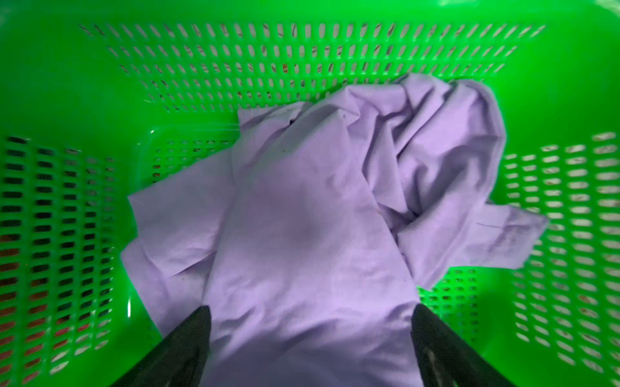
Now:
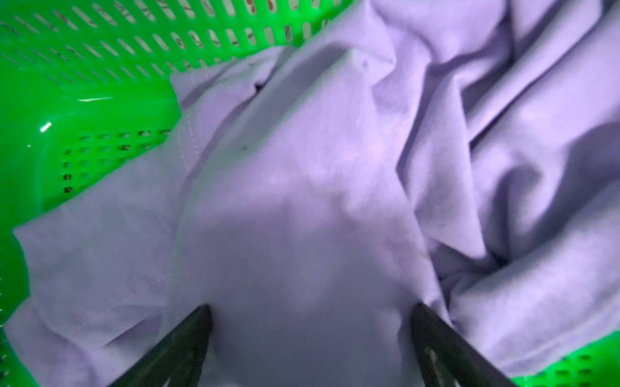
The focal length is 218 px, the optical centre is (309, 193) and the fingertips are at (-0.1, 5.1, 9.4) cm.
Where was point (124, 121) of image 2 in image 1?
[197, 134]
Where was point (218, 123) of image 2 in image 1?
[267, 138]
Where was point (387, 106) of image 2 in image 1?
[356, 135]
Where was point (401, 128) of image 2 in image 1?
[364, 146]
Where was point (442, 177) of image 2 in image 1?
[384, 172]
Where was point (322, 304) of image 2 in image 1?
[321, 239]
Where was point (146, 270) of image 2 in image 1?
[209, 225]
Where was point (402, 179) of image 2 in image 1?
[364, 172]
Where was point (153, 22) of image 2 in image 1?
[230, 86]
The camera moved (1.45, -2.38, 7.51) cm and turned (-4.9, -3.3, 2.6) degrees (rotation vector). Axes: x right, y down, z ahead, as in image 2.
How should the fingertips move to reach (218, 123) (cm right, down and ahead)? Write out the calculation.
In image 1: (267, 138)
Lens distortion: small
Corrected for the turn = (267, 138) rotated by (4.9, 3.3, -2.6) degrees = (276, 120)
Shift in x = 276 − 218 = 58 px
Pixels from centre = 276 − 309 = -33 px
Depth = (focal length × move right − pixels from centre × move ahead) / shift = (218 × 1.45 − (-33) × 7.51) / 58 = (316.1 − (-247.83)) / 58 = 563.93 / 58 = 9.7 cm
Right of the camera ≈ -4.1 cm
Down from the camera ≈ -2.9 cm
Offset = (right, down, depth) − fingertips = (-4.1, -2.9, 9.7) − (-0.1, 5.1, 9.4) = (-4.0, -8.0, 0.3) cm
If I closed now, would that point be between the fingertips? no
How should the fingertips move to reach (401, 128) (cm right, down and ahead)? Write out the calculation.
In image 1: (364, 146)
Lens distortion: small
Corrected for the turn = (364, 146) rotated by (4.9, 3.3, -2.6) degrees = (376, 122)
Shift in x = 376 − 401 = -25 px
Pixels from centre = 376 − 309 = 67 px
Depth = (focal length × move right − pixels from centre × move ahead) / shift = (218 × 1.45 − 67 × 7.51) / (-25) = (316.1 − 503.17) / (-25) = -187.07 / (-25) = 7.5 cm
Right of the camera = (x − centre x) × depth / focal length = (401 − 309) × 7.5 / 218 = 3.2 cm
Down from the camera = (y − centre y) × depth / focal length = (128 − 193) × 7.5 / 218 = -2.2 cm
Offset = (right, down, depth) − fingertips = (3.2, -2.2, 7.5) − (-0.1, 5.1, 9.4) = (3.3, -7.3, -1.9) cm
If I closed now, would that point be between the fingertips? no
